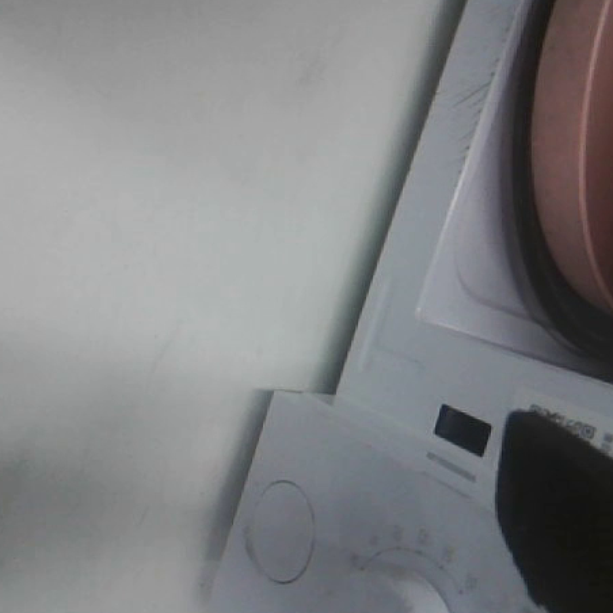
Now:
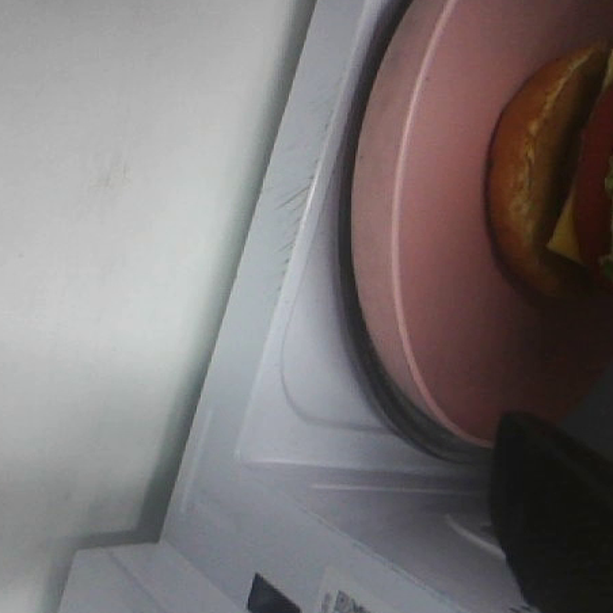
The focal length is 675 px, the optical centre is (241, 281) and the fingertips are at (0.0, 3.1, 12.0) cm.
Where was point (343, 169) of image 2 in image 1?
[520, 70]
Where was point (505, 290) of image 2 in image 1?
out of view
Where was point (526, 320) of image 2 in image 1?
out of view
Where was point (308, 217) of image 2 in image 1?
[488, 110]
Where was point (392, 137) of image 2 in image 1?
[588, 24]
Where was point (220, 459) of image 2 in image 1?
[399, 318]
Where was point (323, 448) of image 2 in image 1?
[485, 322]
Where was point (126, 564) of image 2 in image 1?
[315, 404]
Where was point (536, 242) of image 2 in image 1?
out of view
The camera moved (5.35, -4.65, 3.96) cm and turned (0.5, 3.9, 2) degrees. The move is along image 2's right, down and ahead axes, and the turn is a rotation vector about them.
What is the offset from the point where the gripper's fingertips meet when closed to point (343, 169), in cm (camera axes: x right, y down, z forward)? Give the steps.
Match in image 1: (520, 70)
Lens distortion: small
Corrected for the turn = (520, 70) rotated by (-0.5, -3.9, -2) degrees = (460, 73)
Disparity in x = 460 - 343 = 117 px
Pixels from centre = 460 - 241 = 219 px
Depth = (focal length * move right - pixels from centre * move ahead) / disparity = (675 * 5.35 - 219 * 3.96) / 117 = (3611.25 - 867.24) / 117 = 2744.01 / 117 = 23.5 cm
Right of the camera = (x - centre x) * depth / focal length = (343 - 241) * 23.5 / 675 = 3.6 cm
Down from the camera = (y - centre y) * depth / focal length = (169 - 281) * 23.5 / 675 = -3.9 cm
Offset = (right, down, depth) - fingertips = (3.6, -3.9, 23.5) - (0.0, 3.1, 12.0) = (3.6, -7.0, 11.5) cm
Between the fingers? no
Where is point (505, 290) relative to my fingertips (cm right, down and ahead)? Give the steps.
Match in image 1: out of view, so can't triangulate
Estimated depth ~ 30.7 cm
Right of the camera = (x - centre x) * depth / focal length = (505 - 241) * 30.7 / 675 = 12.0 cm
Down from the camera = (y - centre y) * depth / focal length = (290 - 281) * 30.7 / 675 = 0.4 cm
Offset = (right, down, depth) - fingertips = (12.0, 0.4, 30.7) - (0.0, 3.1, 12.0) = (12.0, -2.7, 18.7) cm
Between the fingers? no
